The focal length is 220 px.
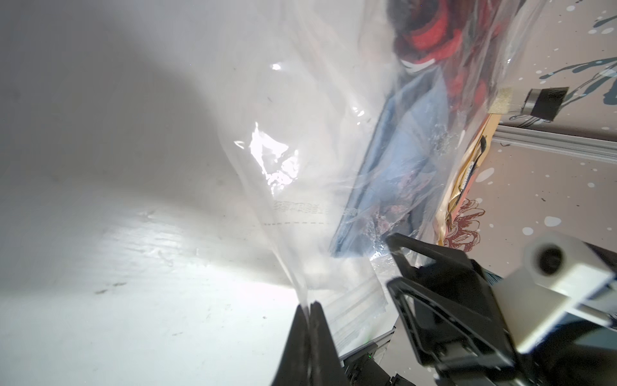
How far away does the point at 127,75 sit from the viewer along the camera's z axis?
0.078m

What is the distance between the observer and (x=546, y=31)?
0.481 meters

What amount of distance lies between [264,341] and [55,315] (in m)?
0.155

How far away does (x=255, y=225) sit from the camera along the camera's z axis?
0.477 feet

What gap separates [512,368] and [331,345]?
0.175m

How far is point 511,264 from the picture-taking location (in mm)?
648

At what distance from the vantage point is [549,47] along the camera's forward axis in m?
0.505

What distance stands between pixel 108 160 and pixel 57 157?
0.013 m

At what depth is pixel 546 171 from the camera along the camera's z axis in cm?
67.5

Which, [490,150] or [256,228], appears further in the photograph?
[490,150]

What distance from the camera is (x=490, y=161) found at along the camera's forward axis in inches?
30.14

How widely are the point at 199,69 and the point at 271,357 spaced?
0.804ft

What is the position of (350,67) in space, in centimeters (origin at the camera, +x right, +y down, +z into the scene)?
(2.9, -7.6, 14.5)

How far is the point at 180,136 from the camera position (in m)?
0.096

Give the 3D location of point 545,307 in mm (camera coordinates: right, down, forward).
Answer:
(158, 74, 143)

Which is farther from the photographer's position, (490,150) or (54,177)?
(490,150)

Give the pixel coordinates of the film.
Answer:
(400, 160)

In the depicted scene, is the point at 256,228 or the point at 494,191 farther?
the point at 494,191
